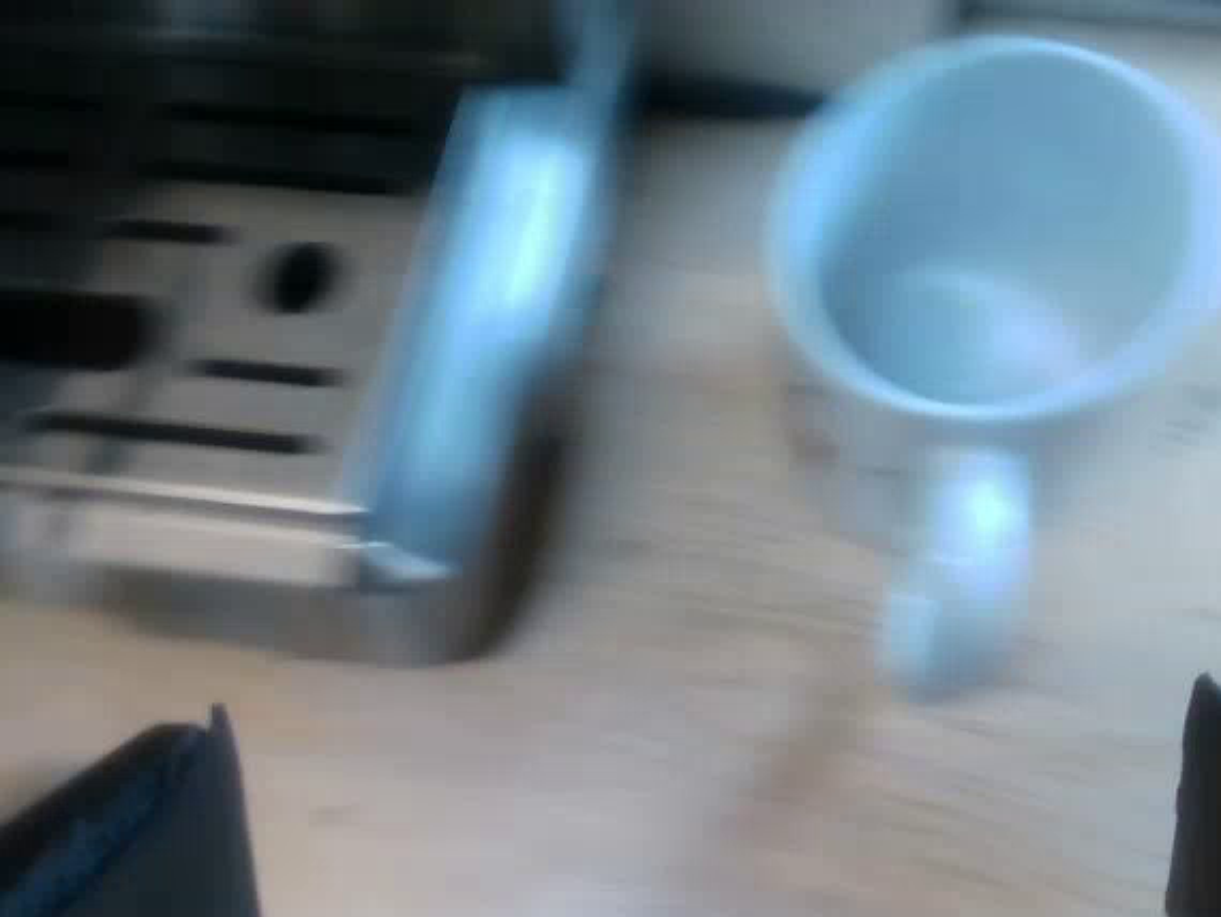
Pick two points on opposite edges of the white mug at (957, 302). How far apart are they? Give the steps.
True size ≈ 12.1 cm
Edge pixels: (827, 508), (1111, 60)
Apparent size = √((1111 - 827)² + (508 - 60)²) = 530 px
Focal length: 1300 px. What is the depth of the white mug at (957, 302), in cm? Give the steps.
Depth = focal length · true size / apparent size = 1300 · 12.1 / 530 = 29.7 cm
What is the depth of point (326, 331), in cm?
29.0
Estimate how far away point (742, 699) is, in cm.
31.5
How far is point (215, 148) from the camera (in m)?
0.311
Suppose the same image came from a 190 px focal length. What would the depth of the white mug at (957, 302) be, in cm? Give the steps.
Depth = focal length · true size / apparent size = 190 · 12.1 / 530 = 4.3 cm
